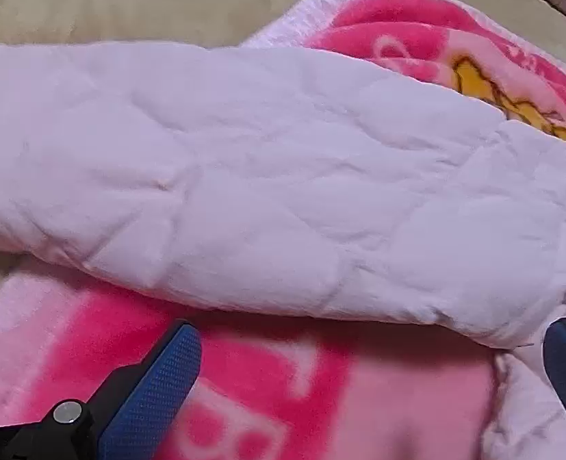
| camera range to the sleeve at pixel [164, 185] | 6.6 in |
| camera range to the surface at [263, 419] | 6.4 in |
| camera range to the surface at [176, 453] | 5.8 in |
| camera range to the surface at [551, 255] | 7.7 in |
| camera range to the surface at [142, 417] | 3.3 in |
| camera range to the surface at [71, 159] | 6.6 in |
